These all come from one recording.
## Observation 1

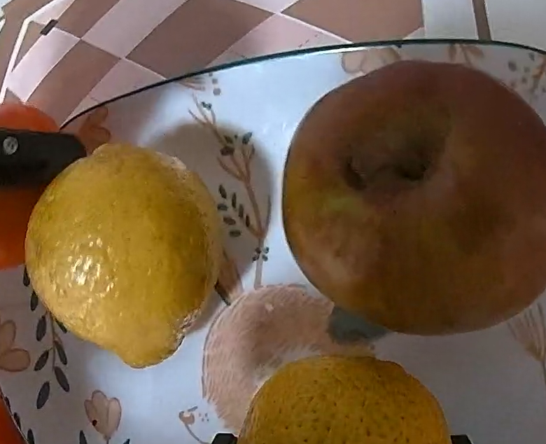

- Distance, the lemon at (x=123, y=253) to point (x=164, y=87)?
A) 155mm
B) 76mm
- B) 76mm
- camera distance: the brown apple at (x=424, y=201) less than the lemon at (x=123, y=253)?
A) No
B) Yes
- B) Yes
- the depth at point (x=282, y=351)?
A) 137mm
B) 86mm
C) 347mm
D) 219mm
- A) 137mm
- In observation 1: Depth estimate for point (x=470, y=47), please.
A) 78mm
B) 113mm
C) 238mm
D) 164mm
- B) 113mm
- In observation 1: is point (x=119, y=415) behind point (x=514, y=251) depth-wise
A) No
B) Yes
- B) Yes
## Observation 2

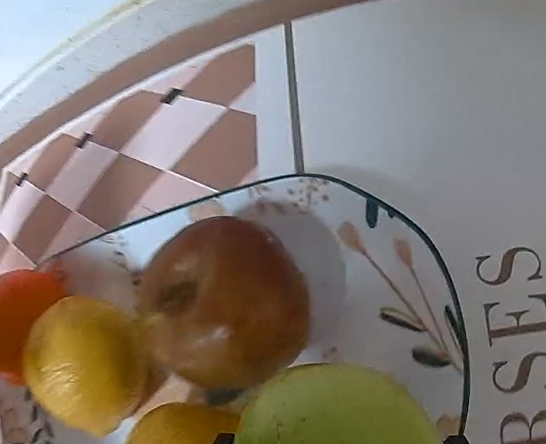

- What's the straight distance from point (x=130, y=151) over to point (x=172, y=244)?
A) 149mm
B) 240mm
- A) 149mm
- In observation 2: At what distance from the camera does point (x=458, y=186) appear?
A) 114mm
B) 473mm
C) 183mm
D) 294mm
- C) 183mm
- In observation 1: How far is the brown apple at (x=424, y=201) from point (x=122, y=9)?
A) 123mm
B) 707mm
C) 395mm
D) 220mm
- D) 220mm
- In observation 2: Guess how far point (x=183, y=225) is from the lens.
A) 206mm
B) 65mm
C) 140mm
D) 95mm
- A) 206mm
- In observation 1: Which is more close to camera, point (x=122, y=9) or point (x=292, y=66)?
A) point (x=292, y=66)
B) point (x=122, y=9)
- A) point (x=292, y=66)
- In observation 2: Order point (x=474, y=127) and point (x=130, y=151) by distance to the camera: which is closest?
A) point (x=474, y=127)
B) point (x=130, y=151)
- A) point (x=474, y=127)
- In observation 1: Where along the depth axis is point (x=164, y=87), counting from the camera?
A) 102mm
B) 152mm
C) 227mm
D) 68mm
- B) 152mm
